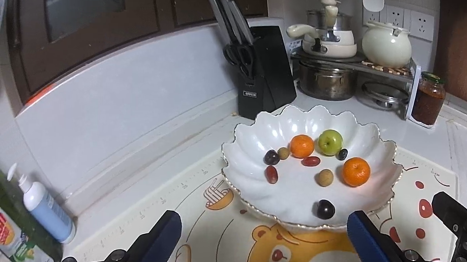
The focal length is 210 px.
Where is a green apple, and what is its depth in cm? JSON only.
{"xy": [330, 140], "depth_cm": 36.0}
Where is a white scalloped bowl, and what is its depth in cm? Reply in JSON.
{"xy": [287, 202], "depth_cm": 30.7}
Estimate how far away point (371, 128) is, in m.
0.35
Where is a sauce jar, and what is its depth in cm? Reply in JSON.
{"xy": [431, 90], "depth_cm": 41.0}
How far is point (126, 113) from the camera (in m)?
0.35
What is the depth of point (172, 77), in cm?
40.1
